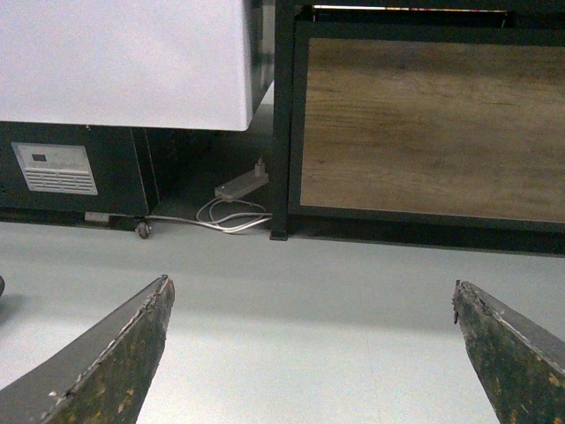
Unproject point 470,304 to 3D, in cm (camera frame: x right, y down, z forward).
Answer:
(5.0, 2.3, 9.2)

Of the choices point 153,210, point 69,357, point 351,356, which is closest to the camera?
point 69,357

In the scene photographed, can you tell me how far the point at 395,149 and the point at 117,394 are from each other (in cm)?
84.7

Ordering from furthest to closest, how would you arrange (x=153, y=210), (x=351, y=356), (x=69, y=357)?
(x=153, y=210), (x=351, y=356), (x=69, y=357)

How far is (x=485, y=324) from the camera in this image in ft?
0.28

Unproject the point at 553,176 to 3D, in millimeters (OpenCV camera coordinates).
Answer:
(654, -95, 839)

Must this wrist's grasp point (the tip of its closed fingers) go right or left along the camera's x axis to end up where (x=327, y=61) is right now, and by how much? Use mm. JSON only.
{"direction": "right", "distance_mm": 88}

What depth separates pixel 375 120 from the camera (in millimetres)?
809

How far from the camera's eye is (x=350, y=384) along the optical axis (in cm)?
66.4

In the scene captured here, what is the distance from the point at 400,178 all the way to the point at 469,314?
0.83 m

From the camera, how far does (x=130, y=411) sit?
79mm

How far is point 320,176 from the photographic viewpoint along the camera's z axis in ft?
2.93

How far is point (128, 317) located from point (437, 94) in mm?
836

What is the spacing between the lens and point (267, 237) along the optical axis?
1043 mm

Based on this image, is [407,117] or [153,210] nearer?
[407,117]

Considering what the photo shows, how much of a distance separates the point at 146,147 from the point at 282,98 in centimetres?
41.5

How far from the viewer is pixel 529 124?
78.2cm

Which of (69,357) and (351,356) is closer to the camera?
(69,357)

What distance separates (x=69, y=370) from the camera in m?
0.06

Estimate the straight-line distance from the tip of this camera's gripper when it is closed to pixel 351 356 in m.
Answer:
0.68

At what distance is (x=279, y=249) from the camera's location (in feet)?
3.27

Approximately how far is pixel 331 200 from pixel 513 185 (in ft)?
1.46

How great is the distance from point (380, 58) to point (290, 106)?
21.9cm

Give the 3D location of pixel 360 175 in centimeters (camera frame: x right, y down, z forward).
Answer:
(19.6, -10.1, 88.1)

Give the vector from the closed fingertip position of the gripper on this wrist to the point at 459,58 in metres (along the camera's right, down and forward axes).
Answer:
(0.362, -0.350, 0.629)

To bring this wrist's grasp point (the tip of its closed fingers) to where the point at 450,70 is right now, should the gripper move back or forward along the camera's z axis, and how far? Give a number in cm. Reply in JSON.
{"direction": "forward", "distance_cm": 64.4}
